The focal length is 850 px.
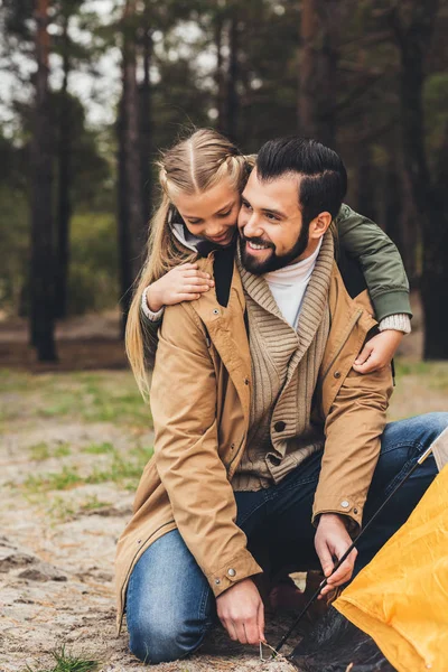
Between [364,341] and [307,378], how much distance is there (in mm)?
233

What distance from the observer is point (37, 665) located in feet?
8.05

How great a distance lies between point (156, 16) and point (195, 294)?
10950 millimetres

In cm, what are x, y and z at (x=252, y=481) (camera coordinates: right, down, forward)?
(9, 47, 279)

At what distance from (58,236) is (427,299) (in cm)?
1378

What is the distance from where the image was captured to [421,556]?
224 centimetres

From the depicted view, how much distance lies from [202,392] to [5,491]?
2699 millimetres

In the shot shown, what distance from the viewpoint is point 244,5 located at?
13.0 m

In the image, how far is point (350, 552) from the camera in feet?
8.11

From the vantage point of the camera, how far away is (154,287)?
106 inches

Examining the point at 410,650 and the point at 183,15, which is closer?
the point at 410,650

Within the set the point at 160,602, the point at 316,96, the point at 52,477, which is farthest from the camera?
the point at 316,96

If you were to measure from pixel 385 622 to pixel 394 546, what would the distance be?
246 mm

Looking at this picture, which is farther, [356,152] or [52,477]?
[356,152]

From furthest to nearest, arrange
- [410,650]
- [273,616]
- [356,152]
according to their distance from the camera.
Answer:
[356,152] > [273,616] > [410,650]

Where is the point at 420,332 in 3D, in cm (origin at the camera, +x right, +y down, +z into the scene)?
(404, -8, 1753)

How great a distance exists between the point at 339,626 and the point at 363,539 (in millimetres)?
465

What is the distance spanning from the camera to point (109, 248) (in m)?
28.6

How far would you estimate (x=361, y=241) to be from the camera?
288 centimetres

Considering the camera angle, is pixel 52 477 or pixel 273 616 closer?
pixel 273 616

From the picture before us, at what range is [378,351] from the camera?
2695 millimetres

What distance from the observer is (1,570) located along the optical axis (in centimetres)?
339

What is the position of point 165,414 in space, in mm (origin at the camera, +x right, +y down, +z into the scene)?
(-182, 244, 2641)
